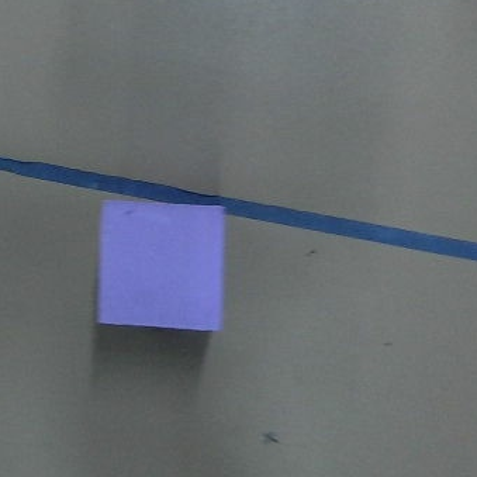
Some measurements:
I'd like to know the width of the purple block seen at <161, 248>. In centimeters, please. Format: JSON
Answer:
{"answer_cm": 5.9}
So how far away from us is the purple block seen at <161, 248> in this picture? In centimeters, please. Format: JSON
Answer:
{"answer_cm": 31.5}
